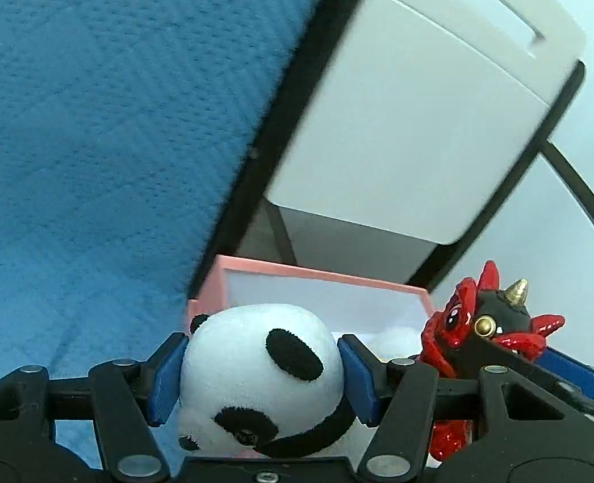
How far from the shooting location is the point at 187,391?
0.413 ft

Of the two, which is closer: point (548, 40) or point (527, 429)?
point (527, 429)

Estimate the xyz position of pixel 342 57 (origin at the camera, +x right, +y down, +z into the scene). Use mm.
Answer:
(43, -166, 358)

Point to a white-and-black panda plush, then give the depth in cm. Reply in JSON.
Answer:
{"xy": [257, 371], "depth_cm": 12.5}

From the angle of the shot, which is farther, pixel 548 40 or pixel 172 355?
pixel 548 40

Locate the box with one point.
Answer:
(212,291)

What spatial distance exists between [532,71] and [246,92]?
1.103 ft

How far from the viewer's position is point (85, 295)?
1.539ft

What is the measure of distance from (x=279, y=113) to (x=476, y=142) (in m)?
0.251

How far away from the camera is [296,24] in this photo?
0.346 meters

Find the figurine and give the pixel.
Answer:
[484,331]

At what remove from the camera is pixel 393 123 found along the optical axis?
0.426 meters

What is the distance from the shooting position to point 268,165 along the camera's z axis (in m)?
0.420

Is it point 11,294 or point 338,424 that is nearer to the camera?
point 338,424

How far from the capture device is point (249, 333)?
13.0 centimetres

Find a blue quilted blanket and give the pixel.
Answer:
(87, 109)

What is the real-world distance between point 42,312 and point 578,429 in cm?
52.3

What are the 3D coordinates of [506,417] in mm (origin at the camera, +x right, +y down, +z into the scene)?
(42, 34, 72)

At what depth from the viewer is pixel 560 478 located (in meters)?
0.051

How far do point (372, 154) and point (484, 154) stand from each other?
0.163 m

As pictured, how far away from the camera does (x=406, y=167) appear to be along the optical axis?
18.64 inches
